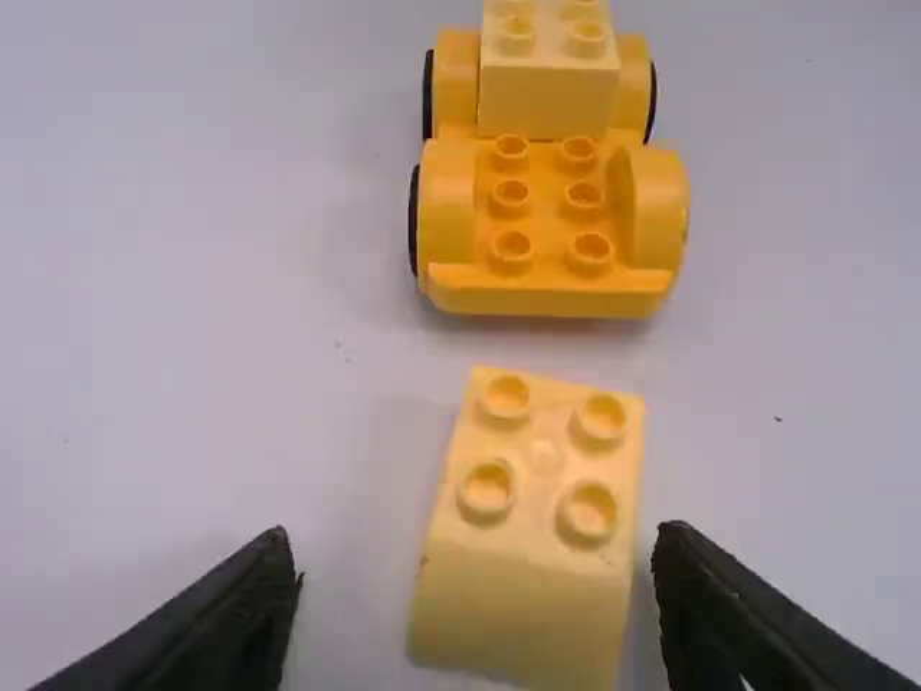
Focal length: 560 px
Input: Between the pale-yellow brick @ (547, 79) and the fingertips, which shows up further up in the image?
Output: The pale-yellow brick @ (547, 79) is further up in the image.
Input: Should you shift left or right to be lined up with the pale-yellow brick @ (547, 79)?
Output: Right, that's it.
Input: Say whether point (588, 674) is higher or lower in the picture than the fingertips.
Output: In the picture, point (588, 674) appears lower than the fingertips.
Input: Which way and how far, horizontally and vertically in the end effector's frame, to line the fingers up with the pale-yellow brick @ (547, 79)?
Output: Go 0.016 metres right and 0.072 metres up.
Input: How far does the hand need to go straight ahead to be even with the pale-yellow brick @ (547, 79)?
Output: Roughly 0.071 metres ahead of the tips.
